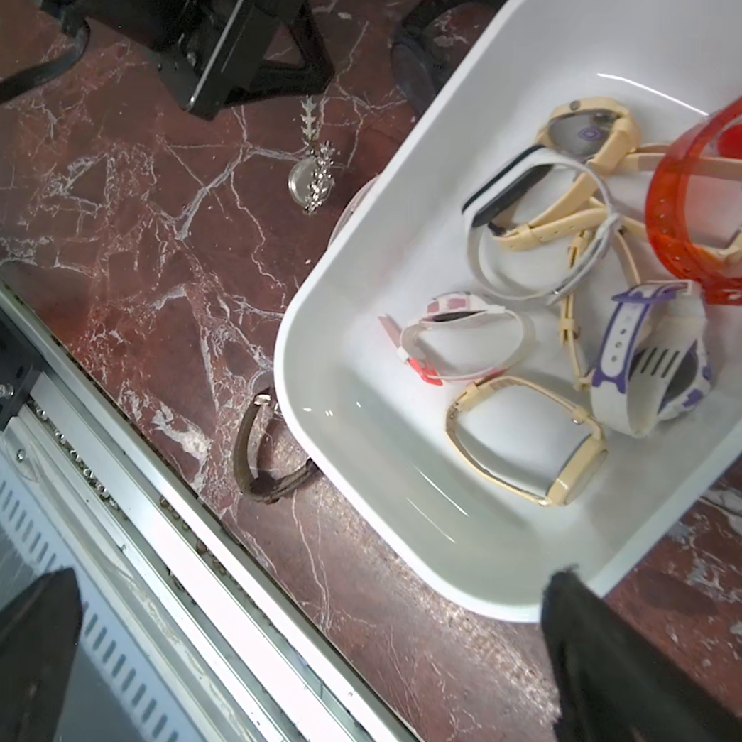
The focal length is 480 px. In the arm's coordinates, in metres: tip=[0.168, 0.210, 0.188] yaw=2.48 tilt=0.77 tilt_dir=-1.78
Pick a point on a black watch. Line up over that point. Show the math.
Black watch: pixel (436, 15)
Spot straight below the gripper: (425, 502)
Error right in the picture ≈ 0.016 m
Error up in the picture ≈ 0.261 m
Picture right, in the arm's axes = (cos(yaw), sin(yaw)) = (cos(2.48), sin(2.48)) = (-0.789, 0.614)
Picture up, in the arm's axes = (-sin(yaw), cos(yaw)) = (-0.614, -0.789)
Move = error right × picture right + error up × picture up = 0.016 × (-0.789, 0.614) + 0.261 × (-0.614, -0.789) = (-0.173, -0.196) m
New position = tip + move = (0.168, 0.210) + (-0.173, -0.196) = (-0.005, 0.014) m
Distance to move = √((-0.173)² + (-0.196)²) = 0.261 m
Lined up already (within 0.02 m)? 0.261 ≥ 0.02, so no
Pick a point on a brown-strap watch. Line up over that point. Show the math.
Brown-strap watch: pixel (258, 449)
Spot straight below the gripper: (425, 502)
Error right in the picture ≈ -0.109 m
Error up in the picture ≈ 0.021 m
Picture right, in the arm's axes = (cos(yaw), sin(yaw)) = (cos(2.48), sin(2.48)) = (-0.789, 0.614)
Picture up, in the arm's axes = (-sin(yaw), cos(yaw)) = (-0.614, -0.789)
Move = error right × picture right + error up × picture up = -0.109 × (-0.789, 0.614) + 0.021 × (-0.614, -0.789) = (0.073, -0.083) m
New position = tip + move = (0.168, 0.210) + (0.073, -0.083) = (0.241, 0.127) m
Distance to move = √(0.073² + (-0.083)²) = 0.111 m
Lined up already (within 0.02 m)? 0.111 ≥ 0.02, so no
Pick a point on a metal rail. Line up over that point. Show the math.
Metal rail: pixel (148, 494)
Spot straight below the gripper: (425, 502)
Error right in the picture ≈ -0.195 m
Error up in the picture ≈ -0.010 m
Picture right, in the arm's axes = (cos(yaw), sin(yaw)) = (cos(2.48), sin(2.48)) = (-0.789, 0.614)
Picture up, in the arm's axes = (-sin(yaw), cos(yaw)) = (-0.614, -0.789)
Move = error right × picture right + error up × picture up = -0.195 × (-0.789, 0.614) + (-0.010) × (-0.614, -0.789) = (0.160, -0.112) m
New position = tip + move = (0.168, 0.210) + (0.160, -0.112) = (0.328, 0.098) m
Distance to move = √(0.160² + (-0.112)²) = 0.195 m
Lined up already (within 0.02 m)? 0.195 ≥ 0.02, so no
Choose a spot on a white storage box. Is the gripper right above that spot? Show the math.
White storage box: pixel (665, 29)
Spot straight below the gripper: (425, 502)
Error right in the picture ≈ 0.115 m
Error up in the picture ≈ 0.193 m
Picture right, in the arm's axes = (cos(yaw), sin(yaw)) = (cos(2.48), sin(2.48)) = (-0.789, 0.614)
Picture up, in the arm's axes = (-sin(yaw), cos(yaw)) = (-0.614, -0.789)
Move = error right × picture right + error up × picture up = 0.115 × (-0.789, 0.614) + 0.193 × (-0.614, -0.789) = (-0.209, -0.082) m
New position = tip + move = (0.168, 0.210) + (-0.209, -0.082) = (-0.041, 0.128) m
Distance to move = √((-0.209)² + (-0.082)²) = 0.225 m
Lined up (within 0.02 m)? 0.225 ≥ 0.02, so no
